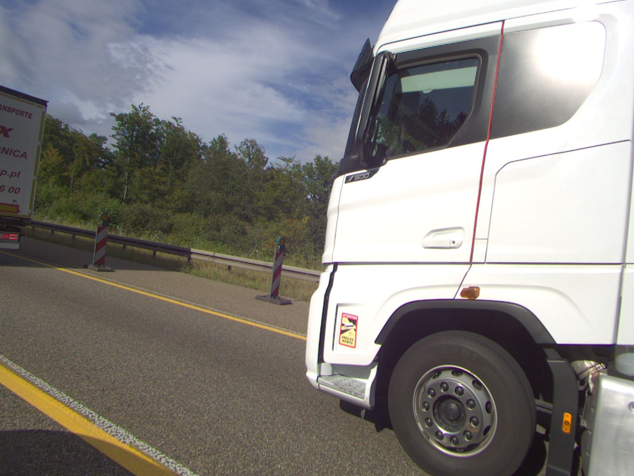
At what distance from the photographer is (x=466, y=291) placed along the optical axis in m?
2.69

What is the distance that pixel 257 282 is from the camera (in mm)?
12165

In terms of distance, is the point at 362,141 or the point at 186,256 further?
the point at 186,256

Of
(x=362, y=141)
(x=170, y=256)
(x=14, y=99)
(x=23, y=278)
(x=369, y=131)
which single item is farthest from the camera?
(x=170, y=256)

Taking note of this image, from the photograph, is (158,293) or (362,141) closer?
(362,141)

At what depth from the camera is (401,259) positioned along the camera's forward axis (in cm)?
300

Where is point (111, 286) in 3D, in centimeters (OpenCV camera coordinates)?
(-441, 101, 909)

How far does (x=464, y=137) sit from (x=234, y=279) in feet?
34.2

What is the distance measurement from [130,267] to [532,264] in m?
12.7

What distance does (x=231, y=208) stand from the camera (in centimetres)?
7044

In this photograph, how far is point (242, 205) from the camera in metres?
68.7

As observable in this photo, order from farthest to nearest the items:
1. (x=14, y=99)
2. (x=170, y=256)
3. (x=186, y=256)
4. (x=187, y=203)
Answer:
(x=187, y=203), (x=170, y=256), (x=186, y=256), (x=14, y=99)

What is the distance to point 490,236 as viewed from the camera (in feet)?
8.64

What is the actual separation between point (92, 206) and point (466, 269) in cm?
3877

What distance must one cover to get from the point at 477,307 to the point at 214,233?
2601cm

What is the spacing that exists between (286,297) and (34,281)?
207 inches

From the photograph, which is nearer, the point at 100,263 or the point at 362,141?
the point at 362,141

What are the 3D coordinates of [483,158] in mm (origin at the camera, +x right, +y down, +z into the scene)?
(1135, -520, 2706)

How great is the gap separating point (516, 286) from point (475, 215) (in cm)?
53

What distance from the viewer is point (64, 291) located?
25.8 feet

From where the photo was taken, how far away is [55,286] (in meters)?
8.36

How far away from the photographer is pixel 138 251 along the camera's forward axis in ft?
56.4

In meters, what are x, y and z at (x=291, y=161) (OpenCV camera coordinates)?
(-2.83, -8.65, 48.16)
